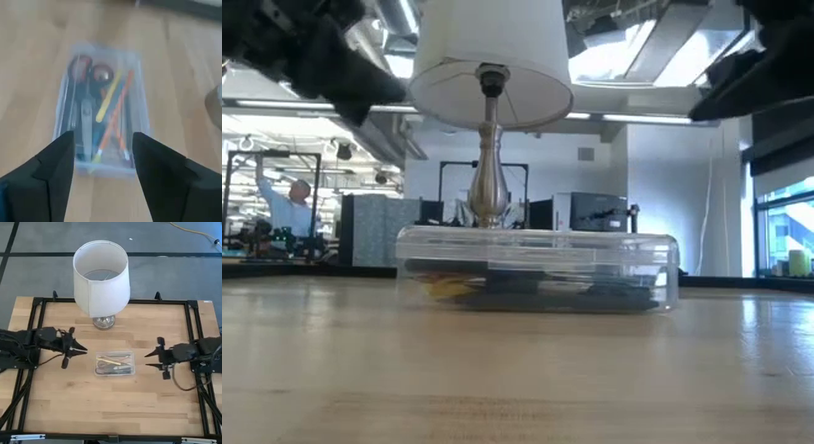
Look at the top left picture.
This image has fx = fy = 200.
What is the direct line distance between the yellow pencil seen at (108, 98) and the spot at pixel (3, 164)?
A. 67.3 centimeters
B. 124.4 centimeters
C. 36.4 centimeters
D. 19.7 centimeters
D

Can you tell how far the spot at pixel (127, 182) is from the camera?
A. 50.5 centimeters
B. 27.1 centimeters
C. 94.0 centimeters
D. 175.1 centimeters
B

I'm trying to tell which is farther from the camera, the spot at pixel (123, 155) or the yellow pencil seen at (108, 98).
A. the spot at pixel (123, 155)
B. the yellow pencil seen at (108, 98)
B

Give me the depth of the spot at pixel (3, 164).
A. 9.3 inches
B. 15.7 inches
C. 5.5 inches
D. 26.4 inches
A

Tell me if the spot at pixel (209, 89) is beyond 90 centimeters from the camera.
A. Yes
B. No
B

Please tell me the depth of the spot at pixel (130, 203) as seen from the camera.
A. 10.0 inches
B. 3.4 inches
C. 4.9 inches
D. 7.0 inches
A

